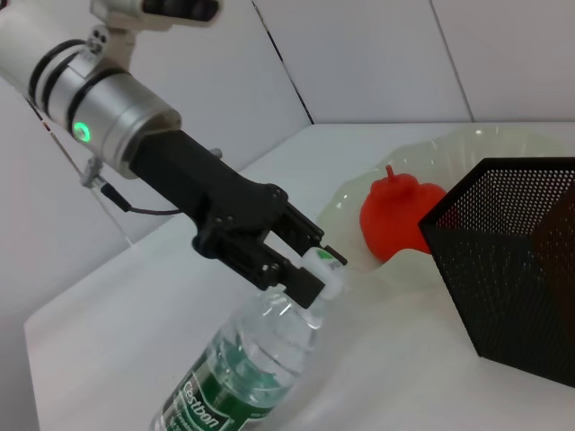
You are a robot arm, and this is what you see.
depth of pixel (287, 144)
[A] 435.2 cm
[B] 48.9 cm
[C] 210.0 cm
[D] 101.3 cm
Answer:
[D]
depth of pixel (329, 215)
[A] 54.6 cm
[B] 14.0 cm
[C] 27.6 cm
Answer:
[A]
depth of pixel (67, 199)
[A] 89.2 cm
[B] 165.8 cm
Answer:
[A]
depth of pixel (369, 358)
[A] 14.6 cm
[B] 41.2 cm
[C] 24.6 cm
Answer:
[B]
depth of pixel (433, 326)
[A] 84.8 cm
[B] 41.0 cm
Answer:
[B]
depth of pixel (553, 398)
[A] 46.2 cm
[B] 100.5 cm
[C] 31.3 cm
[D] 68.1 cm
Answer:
[C]
